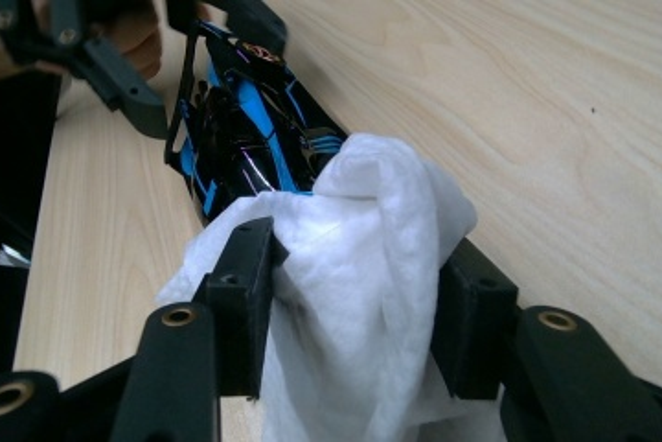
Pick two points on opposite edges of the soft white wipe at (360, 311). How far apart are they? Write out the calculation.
Physical span: about 6.4 cm
Edges: (269, 192), (443, 418)
Apparent span = sqrt((443 - 269)^2 + (418 - 192)^2) = 285 px
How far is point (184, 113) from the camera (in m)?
0.170
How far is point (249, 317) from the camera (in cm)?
6.9
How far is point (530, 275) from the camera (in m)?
0.120
